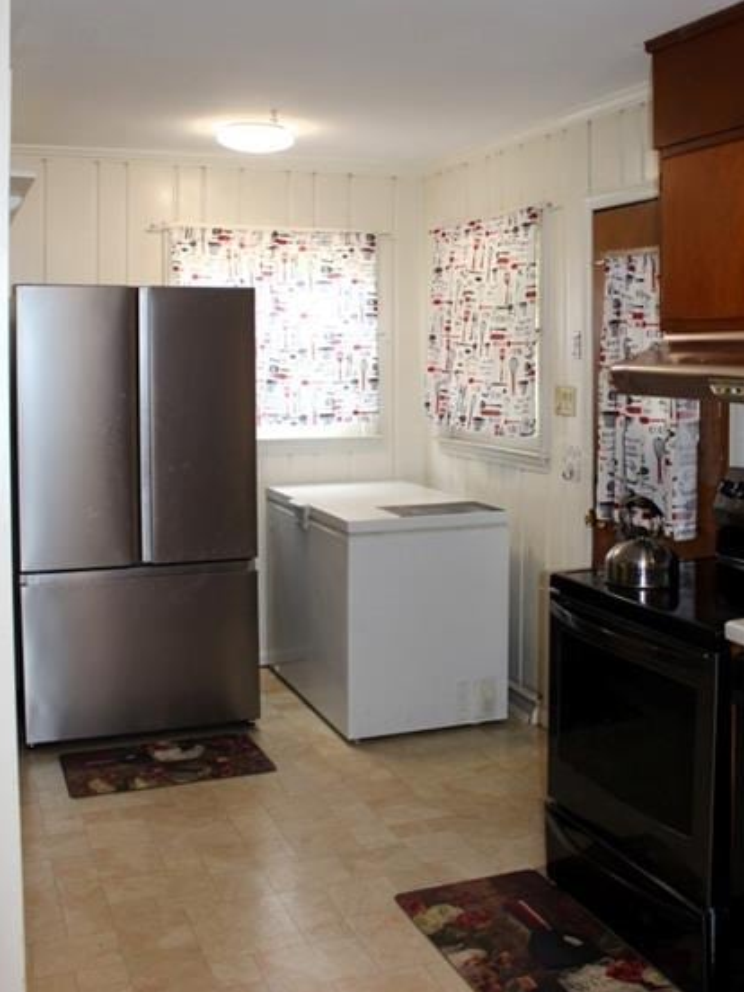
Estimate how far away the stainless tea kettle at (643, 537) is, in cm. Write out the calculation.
Edge pixels: (639, 495), (639, 593)
Real size ≈ 25.1 cm
Size in the image = 593 - 495 = 98 px
Focal length ≈ 1150 px
Distance from the camera = focal length · real size / size in the image = 1150 · 25.1 / 98 = 294.5 cm
